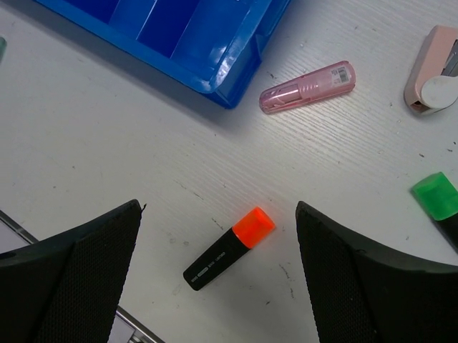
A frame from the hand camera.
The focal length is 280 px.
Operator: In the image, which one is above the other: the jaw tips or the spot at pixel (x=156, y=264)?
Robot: the jaw tips
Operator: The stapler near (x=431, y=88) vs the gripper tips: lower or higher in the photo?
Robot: higher
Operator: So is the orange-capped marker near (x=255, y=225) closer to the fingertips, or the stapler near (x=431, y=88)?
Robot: orange-capped marker
